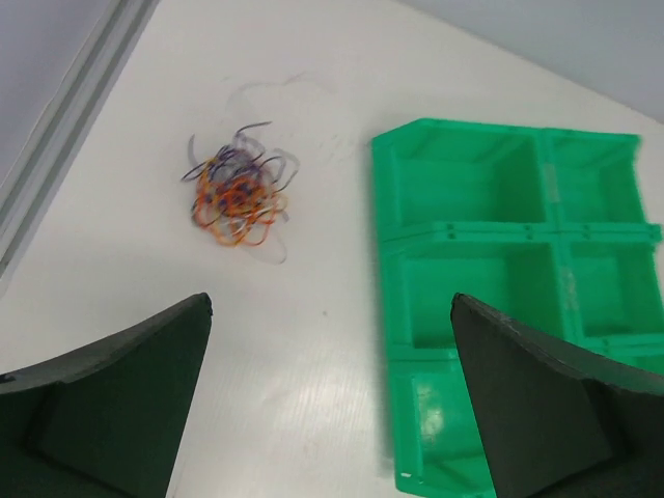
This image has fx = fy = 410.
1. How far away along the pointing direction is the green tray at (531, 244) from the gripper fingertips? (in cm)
20 centimeters
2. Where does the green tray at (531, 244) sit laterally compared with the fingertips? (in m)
Right 0.21 meters
